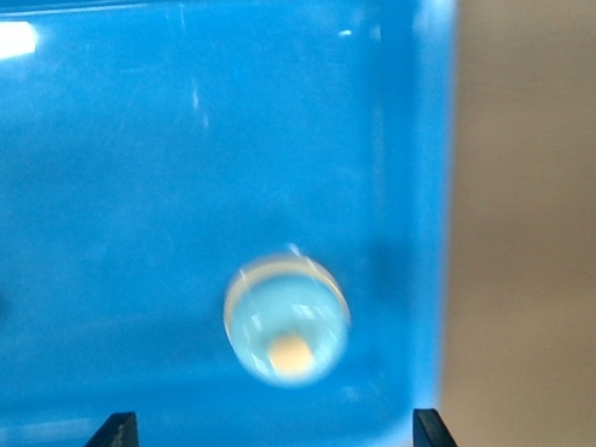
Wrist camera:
What is the distance between the camera and the light-blue domed bell located at <284, 320>? No need to be exact. approx. 0.22 metres
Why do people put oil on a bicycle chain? Oil reduces friction and wear and helps keep the chain from rusting.
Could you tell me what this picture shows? It is a blurry view down into a blue tray with a round, light-blue object in it, next to a plain brownish surface.
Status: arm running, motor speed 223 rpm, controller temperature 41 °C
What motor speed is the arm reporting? The motor speed is reported as 223 rpm.
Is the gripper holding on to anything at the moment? No, its dark fingertips look empty.
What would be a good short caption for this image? Round pale object in a blue tray
Let me know the depth of the tray floor located at <98, 176>. No need to be exact. approx. 0.23 metres
So how far is the tray floor located at <98, 176> from the light-blue domed bell located at <284, 320>? No need to be exact. approx. 0.11 metres
